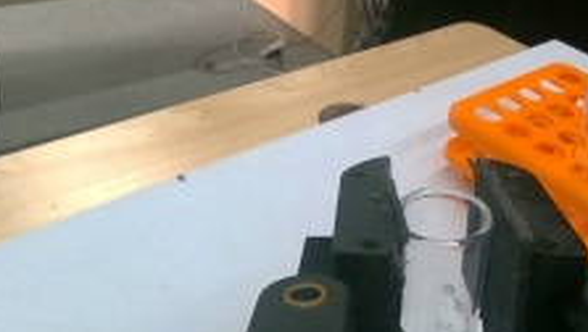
Which one is more in the foreground, point 146,61 or point 43,138?
Answer: Going with point 43,138.
Which object has the greater depth, point 570,246 or point 541,101?
Answer: Point 541,101, it's more distant.
How far back from the lens is point 117,227? No need to be exact.
Answer: 12 in.
How much deeper does point 96,114 sit in the image than point 549,296? No need to be exact.
Answer: The gap is 62 in.
